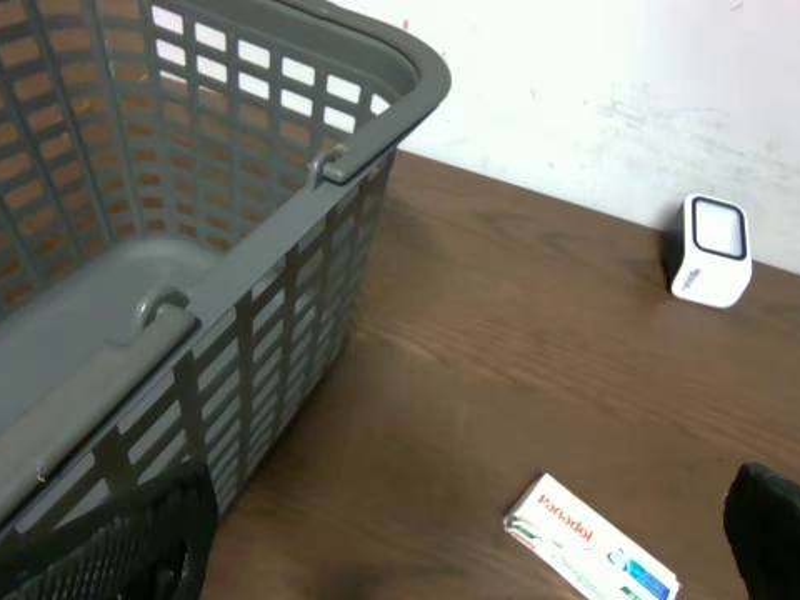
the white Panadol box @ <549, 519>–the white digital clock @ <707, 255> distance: 37.9cm
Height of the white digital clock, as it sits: 8.3cm
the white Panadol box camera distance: 40.7cm
